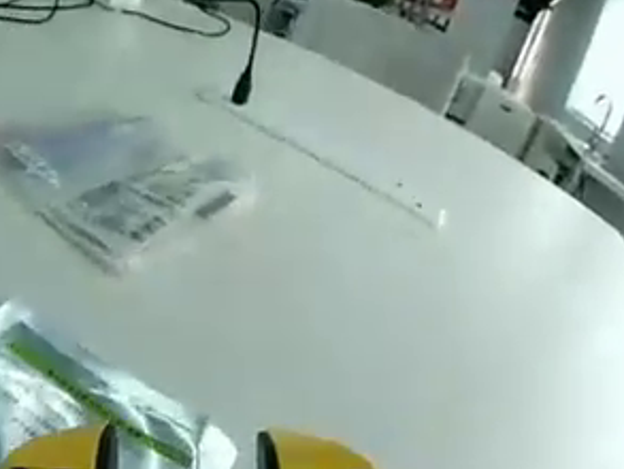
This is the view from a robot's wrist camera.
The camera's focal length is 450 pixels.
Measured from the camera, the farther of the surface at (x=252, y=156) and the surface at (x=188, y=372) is the surface at (x=252, y=156).
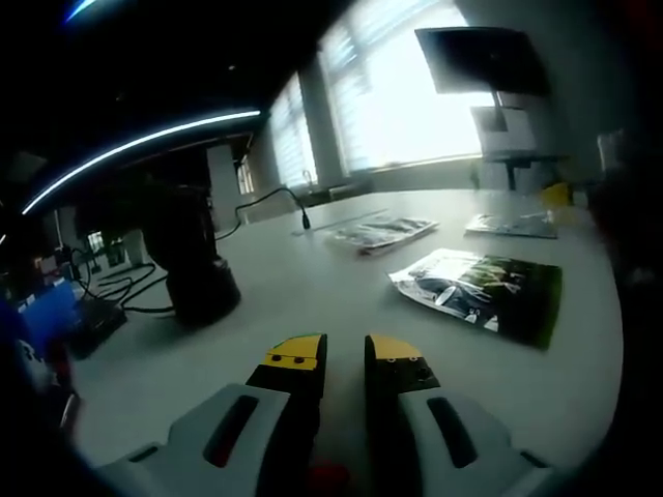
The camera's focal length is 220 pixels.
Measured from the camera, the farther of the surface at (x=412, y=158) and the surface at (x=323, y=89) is the surface at (x=323, y=89).
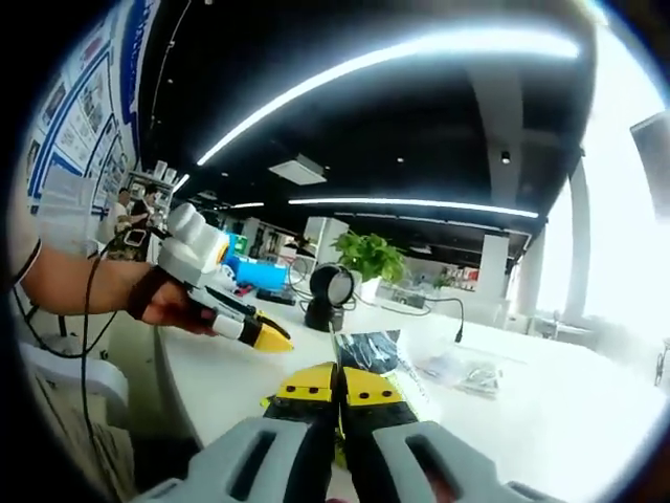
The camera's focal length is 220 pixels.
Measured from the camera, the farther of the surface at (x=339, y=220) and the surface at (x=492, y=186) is the surface at (x=339, y=220).
